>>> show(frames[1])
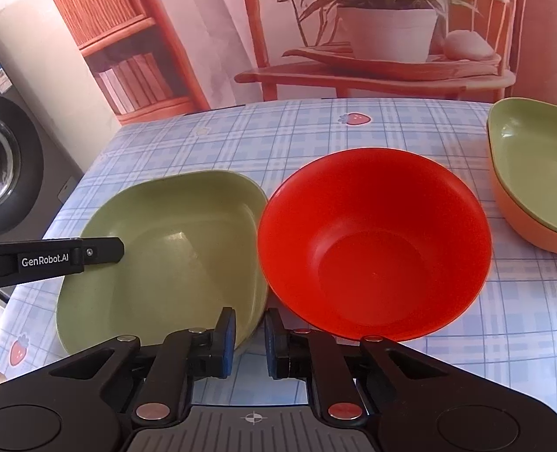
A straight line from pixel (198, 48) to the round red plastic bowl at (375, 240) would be 436 mm long.
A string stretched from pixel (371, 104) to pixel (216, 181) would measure 207 mm.
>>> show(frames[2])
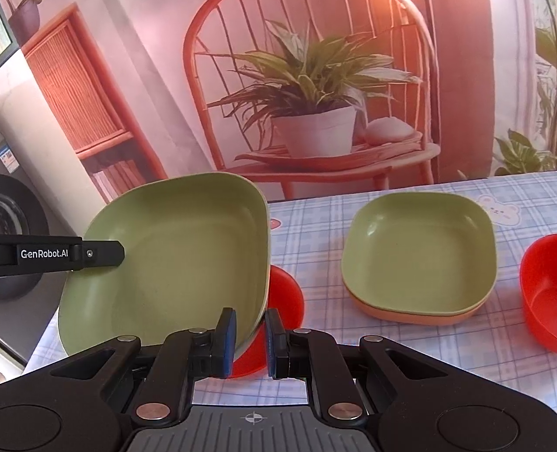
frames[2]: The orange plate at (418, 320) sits 243 mm from the camera.
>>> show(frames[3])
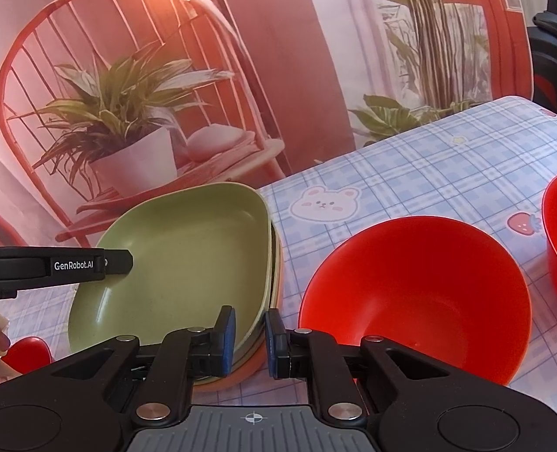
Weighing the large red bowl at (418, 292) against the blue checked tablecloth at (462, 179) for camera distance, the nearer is the large red bowl.
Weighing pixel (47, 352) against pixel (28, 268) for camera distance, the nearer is pixel (28, 268).
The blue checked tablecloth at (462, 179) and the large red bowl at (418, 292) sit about 134 mm from each other.
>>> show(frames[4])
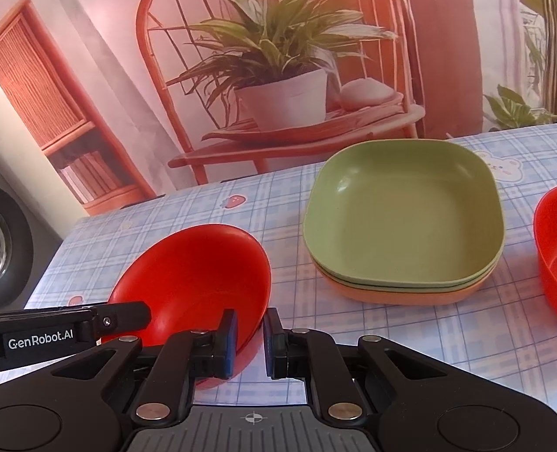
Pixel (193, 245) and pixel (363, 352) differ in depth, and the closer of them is pixel (363, 352).
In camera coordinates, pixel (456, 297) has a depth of 180 mm.
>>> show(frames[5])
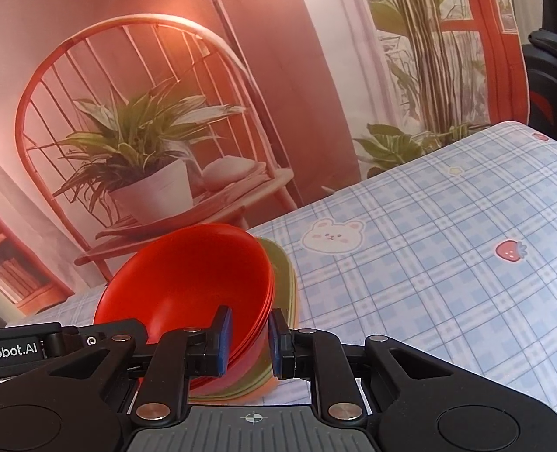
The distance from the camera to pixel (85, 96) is 389 mm.
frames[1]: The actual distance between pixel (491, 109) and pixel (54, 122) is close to 1343 mm.
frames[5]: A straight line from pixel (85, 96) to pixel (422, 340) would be 504 mm long.
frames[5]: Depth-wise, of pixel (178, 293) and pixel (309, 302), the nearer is pixel (178, 293).
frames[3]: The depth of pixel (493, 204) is 225 mm.
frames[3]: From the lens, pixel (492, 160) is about 259 mm away.
